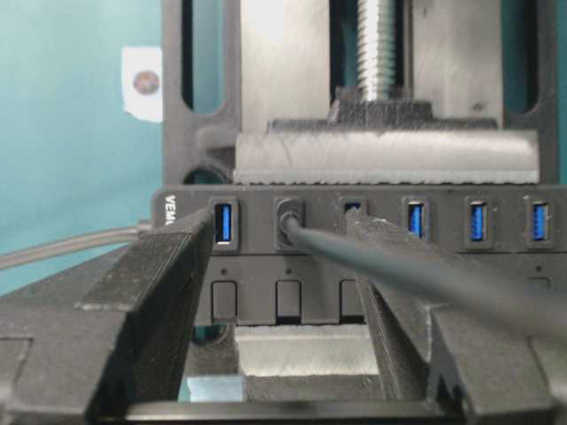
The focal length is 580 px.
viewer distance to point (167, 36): 23.2 cm
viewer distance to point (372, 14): 20.0 cm
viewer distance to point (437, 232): 18.8 cm
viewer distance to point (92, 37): 23.9 cm
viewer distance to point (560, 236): 19.0 cm
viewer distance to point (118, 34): 23.9 cm
